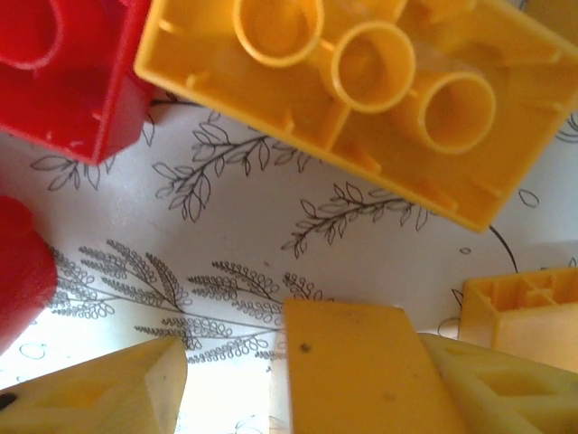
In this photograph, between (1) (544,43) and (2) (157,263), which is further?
(2) (157,263)

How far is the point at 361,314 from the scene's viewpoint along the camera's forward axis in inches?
3.58

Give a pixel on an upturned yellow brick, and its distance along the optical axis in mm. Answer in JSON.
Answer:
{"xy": [361, 90], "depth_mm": 61}

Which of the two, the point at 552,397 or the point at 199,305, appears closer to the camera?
the point at 552,397

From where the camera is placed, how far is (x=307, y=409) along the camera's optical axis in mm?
60

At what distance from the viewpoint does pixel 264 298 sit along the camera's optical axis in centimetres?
9.4

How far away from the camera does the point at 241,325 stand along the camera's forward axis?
0.097 m

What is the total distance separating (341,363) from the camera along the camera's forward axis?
72 mm

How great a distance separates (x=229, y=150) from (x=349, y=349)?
51 millimetres

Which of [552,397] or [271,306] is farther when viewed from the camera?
[271,306]

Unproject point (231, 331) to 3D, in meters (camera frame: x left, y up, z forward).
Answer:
(0.017, -0.032, 0.097)

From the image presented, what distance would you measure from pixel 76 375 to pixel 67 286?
2.6 centimetres

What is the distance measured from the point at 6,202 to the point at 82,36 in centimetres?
4.5

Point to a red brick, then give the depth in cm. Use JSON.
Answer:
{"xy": [63, 73], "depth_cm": 5.1}

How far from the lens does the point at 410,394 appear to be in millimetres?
67

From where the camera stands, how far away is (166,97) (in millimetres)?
73

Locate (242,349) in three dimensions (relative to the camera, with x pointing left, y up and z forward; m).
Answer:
(0.014, -0.038, 0.100)

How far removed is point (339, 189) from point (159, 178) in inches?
1.62

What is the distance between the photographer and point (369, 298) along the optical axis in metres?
0.096
